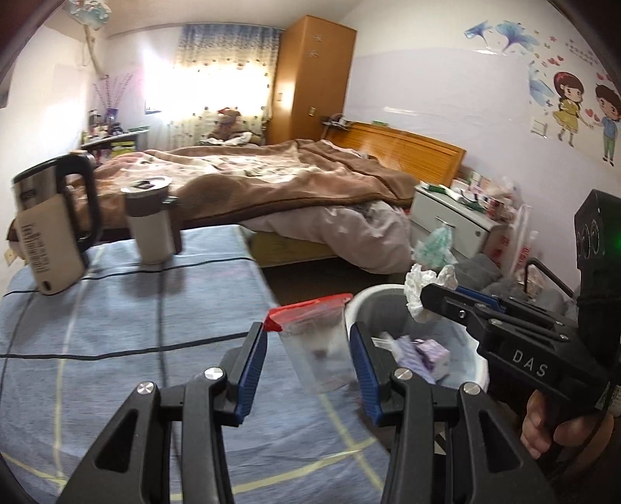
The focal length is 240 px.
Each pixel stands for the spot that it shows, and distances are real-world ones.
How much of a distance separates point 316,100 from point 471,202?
180.0 cm

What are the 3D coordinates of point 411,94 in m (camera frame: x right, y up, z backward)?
(0.764, 1.263, -1.292)

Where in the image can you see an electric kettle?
[51, 229]

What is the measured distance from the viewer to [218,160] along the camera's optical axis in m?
1.384

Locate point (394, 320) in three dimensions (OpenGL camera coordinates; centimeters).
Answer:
(16.2, -10.0, -41.4)

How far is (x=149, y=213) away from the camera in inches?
11.81

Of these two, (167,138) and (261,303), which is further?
(167,138)

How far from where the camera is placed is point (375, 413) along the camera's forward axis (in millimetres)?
66

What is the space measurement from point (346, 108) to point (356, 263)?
1.855 meters

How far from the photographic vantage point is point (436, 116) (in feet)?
3.834

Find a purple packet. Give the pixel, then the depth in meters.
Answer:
(428, 354), 0.325 meters

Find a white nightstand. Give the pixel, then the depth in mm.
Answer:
(450,217), 811 mm

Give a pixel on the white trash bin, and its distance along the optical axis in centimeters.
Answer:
(359, 306), 33.9 centimeters

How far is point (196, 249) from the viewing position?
400mm

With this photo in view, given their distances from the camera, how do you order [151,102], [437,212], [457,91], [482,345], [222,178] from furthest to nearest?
[151,102] → [457,91] → [437,212] → [222,178] → [482,345]

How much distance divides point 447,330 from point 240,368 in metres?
0.405

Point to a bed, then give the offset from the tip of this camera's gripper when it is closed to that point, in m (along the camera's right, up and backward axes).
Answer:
(291,182), offset (-0.060, 0.351, -0.728)

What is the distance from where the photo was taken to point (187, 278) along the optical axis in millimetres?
333

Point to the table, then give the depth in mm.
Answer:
[117,329], 227 mm

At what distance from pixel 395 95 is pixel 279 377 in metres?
2.009

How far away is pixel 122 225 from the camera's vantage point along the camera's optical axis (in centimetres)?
57.1

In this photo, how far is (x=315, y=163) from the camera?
5.232 ft

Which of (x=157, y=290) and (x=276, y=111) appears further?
(x=276, y=111)
